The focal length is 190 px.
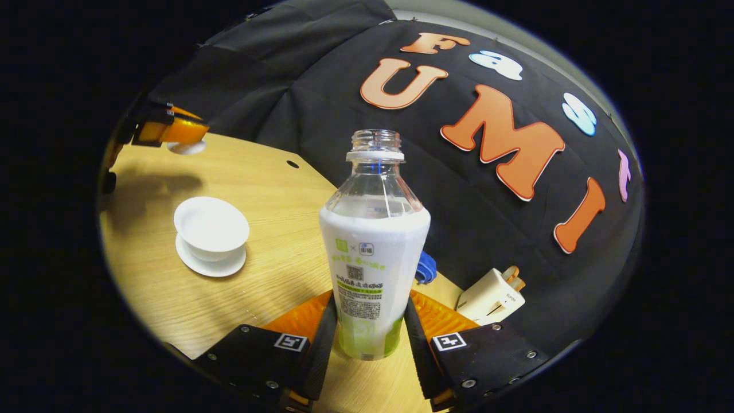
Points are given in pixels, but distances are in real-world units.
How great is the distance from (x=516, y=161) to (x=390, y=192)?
0.545m

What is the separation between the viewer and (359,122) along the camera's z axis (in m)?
0.591

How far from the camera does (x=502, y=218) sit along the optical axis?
1.430ft

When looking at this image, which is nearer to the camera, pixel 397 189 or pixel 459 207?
pixel 397 189

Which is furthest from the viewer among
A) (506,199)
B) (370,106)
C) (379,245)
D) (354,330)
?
(370,106)

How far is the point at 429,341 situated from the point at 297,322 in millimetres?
75

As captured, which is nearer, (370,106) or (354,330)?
(354,330)

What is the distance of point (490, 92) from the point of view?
1.281 ft

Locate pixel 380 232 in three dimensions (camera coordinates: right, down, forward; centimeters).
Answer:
(0.5, 1.0, 7.6)

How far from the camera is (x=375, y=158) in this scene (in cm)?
8.8

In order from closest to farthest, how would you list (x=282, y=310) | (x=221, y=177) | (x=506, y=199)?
(x=282, y=310)
(x=221, y=177)
(x=506, y=199)

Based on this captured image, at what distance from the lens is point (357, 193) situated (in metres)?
0.088

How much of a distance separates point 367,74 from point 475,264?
87.8cm

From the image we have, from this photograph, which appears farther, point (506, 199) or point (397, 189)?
point (506, 199)

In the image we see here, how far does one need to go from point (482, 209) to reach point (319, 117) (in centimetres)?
72.1

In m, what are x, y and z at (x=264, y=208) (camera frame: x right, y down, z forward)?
(-0.209, -0.006, 0.331)

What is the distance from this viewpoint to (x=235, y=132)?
637 millimetres

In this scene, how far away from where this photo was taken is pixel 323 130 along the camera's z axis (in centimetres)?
66.0

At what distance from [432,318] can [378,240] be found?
0.072 metres

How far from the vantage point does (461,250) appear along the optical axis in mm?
503

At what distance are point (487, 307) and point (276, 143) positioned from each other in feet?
3.527

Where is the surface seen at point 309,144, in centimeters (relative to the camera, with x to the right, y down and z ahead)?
(-24.8, -32.0, 70.1)

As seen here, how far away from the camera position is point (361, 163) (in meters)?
0.092
